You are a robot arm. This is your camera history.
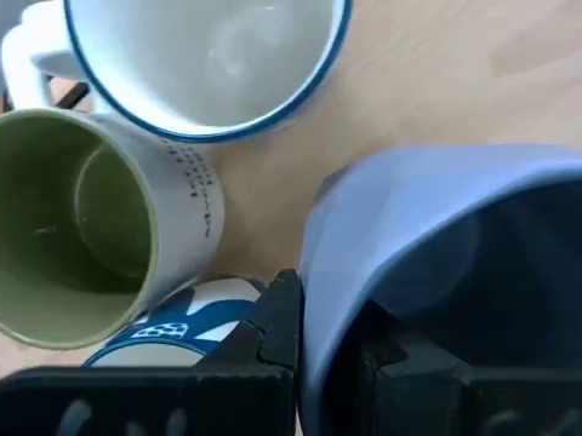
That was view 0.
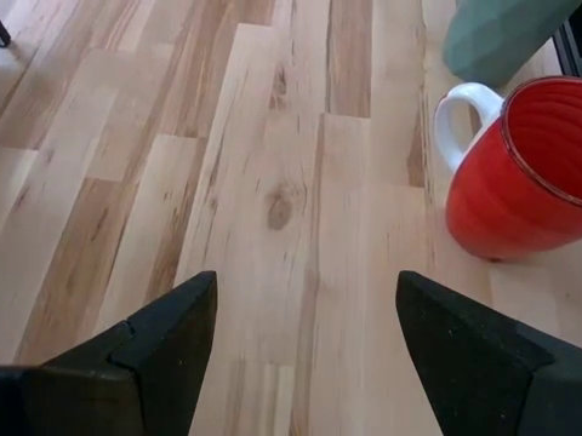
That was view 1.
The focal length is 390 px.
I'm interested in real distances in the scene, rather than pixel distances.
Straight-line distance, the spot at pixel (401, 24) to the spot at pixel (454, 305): 392 mm.
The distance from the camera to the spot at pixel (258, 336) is 256 mm.
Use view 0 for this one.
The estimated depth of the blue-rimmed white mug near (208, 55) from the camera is 210 mm.
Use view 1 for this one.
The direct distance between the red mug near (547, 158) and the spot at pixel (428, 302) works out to 232 mm.
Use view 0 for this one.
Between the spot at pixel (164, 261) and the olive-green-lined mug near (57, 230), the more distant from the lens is the olive-green-lined mug near (57, 230).
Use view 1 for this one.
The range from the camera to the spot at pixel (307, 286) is 273 mm.
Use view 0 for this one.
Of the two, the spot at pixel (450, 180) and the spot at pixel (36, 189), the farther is the spot at pixel (36, 189).
